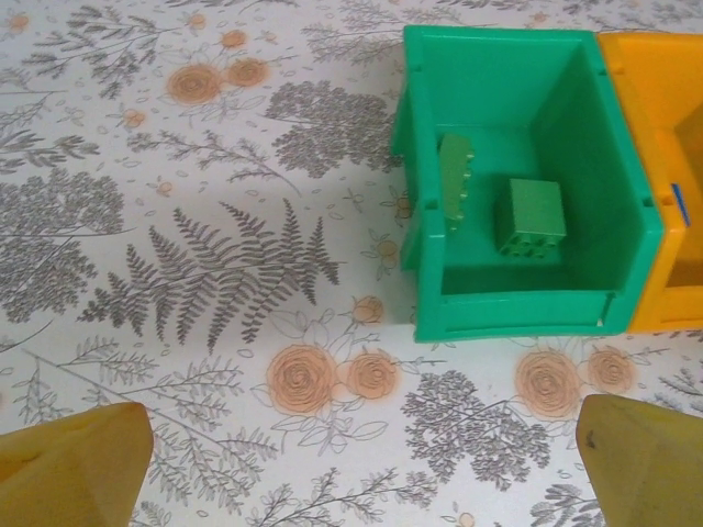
Q1. Is it true that the green studded plastic brick at pixel (x=531, y=225) is anywhere but the left half of the image?
A1. yes

Q2. I want a half-size crop that excludes the green studded plastic brick at pixel (x=531, y=225). Which half do I discard, left or right?
A2. right

Q3. Would the test x < width / 2 evaluate to true for the orange container at pixel (x=655, y=70)?
A3. no

Q4. Do you disagree or agree: the gripper isn't to the right of the green lego at pixel (x=455, y=147) in the wrist camera image.
A4. agree

